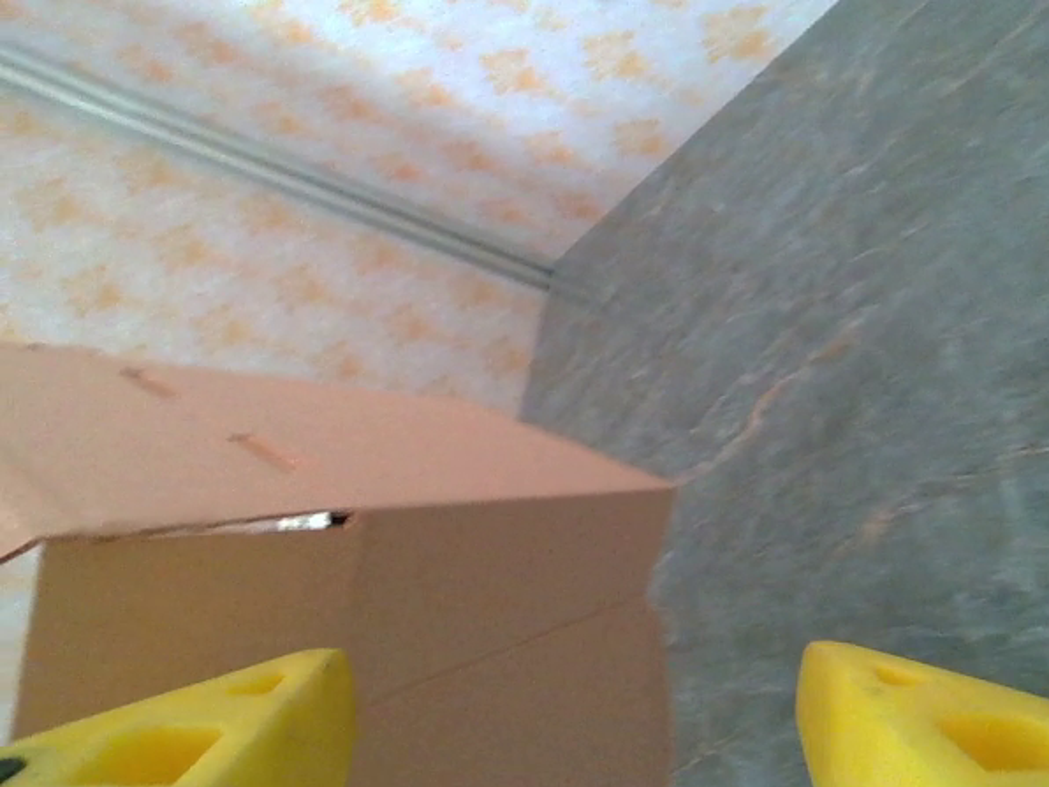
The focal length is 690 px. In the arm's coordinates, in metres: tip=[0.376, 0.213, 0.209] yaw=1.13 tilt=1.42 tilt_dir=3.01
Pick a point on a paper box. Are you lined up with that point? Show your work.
Paper box: pixel (354, 583)
Where the gripper would land, going straight down: right of the image
Error right in the image ~ -0.033 m
Error up in the image ~ 0.024 m
Image right, in the arm's axes = (cos(yaw), sin(yaw)) = (cos(1.13), sin(1.13)) = (0.427, 0.904)
Image up, in the arm's axes = (-sin(yaw), cos(yaw)) = (-0.904, 0.427)
Move = error right * image right + error up * image up = -0.033 * (0.427, 0.904) + 0.024 * (-0.904, 0.427) = (-0.036, -0.020) m
Goal = tip + move = (0.376, 0.213) + (-0.036, -0.020) = (0.340, 0.193) m
Distance to move = sqrt((-0.036)**2 + (-0.020)**2) = 0.041 m
Lined up (within 0.02 m)? 0.041 >= 0.02, so no
